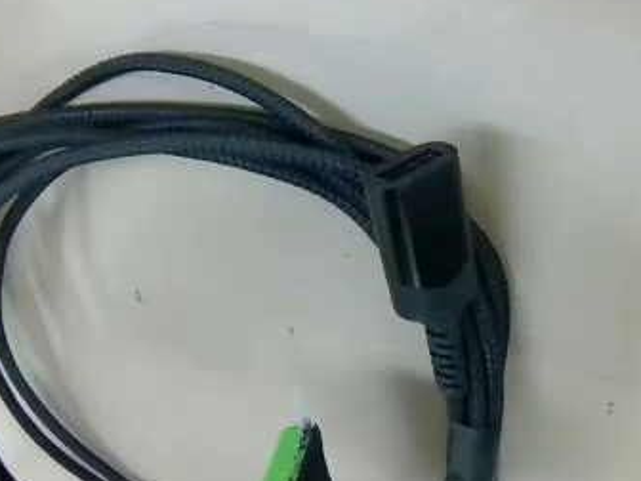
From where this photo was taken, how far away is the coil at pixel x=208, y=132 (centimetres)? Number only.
15.1
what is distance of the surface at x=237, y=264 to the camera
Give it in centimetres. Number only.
17.5
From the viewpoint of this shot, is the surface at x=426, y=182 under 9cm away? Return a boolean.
False
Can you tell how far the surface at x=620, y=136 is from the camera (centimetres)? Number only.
13.5
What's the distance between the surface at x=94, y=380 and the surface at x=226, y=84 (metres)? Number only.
0.111
